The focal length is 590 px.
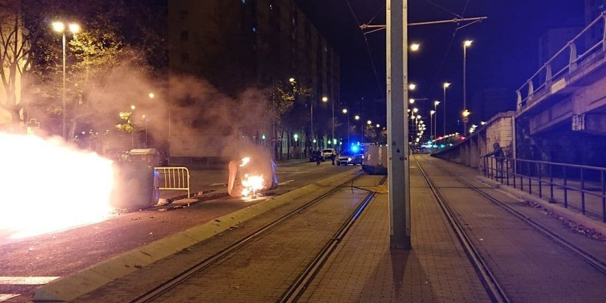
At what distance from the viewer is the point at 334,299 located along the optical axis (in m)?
6.88

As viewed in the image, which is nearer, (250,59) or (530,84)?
(530,84)

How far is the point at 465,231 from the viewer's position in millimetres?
12430

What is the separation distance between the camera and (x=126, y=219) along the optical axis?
15.2 metres

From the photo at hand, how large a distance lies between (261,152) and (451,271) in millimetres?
16257

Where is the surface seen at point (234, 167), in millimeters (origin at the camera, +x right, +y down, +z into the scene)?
(-2642, 632, 22508)

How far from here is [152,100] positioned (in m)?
52.5

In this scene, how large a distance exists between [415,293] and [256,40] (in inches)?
2373

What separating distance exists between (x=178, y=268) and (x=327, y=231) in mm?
4533

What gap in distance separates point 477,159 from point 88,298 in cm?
4355

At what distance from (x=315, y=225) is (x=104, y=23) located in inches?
816

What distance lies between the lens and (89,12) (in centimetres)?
2868

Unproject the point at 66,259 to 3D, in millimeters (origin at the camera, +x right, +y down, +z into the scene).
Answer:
(-4025, 1837, 9768)

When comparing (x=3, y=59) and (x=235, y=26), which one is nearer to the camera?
(x=3, y=59)

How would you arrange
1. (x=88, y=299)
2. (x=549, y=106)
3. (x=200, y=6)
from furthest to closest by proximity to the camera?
(x=200, y=6) → (x=549, y=106) → (x=88, y=299)

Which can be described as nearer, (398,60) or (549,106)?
(398,60)

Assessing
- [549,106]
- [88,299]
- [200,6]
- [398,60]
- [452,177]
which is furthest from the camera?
[200,6]

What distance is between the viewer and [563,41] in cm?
7644

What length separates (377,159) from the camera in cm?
3785

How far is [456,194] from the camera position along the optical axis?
2258cm

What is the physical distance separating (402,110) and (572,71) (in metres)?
10.8

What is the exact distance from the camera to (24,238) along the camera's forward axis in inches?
484

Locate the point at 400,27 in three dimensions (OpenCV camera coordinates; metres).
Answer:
(1.67, -2.13, 10.19)
